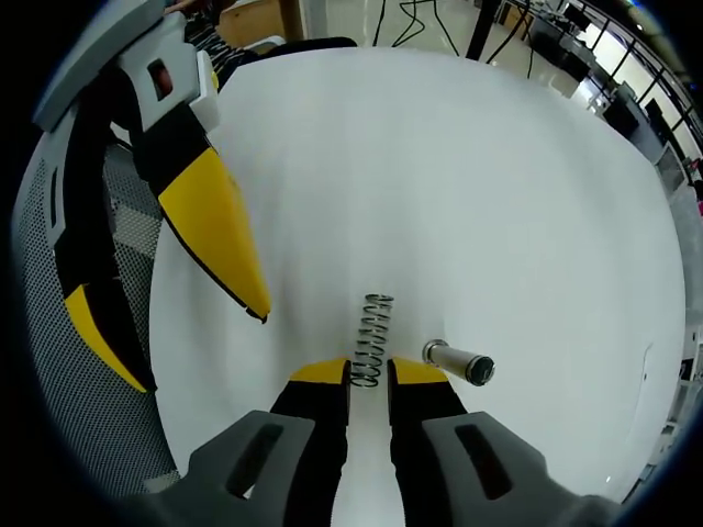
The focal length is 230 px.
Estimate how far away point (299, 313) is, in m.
0.13
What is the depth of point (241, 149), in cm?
16.9
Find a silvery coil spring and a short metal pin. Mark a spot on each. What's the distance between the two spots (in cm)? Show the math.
Silvery coil spring: at (374, 331), depth ≈ 12.8 cm
Short metal pin: at (459, 361), depth ≈ 8.0 cm
Offset in the image plane ≈ 3.2 cm
Depth offset = 12.8 − 8.0 = 4.8 cm
Straight-line distance = √(offset in the image plane² + depth offset²) = √(3.2² + 4.8²) = 5.8 cm
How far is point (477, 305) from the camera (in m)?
0.13
